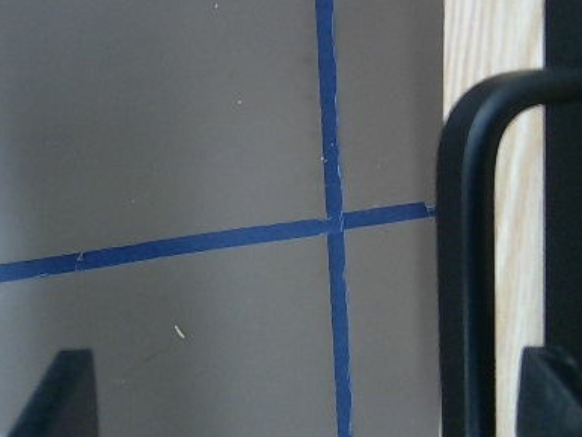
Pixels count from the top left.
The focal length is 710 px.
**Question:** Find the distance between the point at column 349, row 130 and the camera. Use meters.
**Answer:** 0.377 m

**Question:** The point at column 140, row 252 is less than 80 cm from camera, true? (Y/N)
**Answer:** Y

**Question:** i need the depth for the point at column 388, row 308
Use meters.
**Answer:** 0.412 m

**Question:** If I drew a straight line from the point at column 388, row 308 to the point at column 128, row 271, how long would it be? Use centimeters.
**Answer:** 15.0 cm

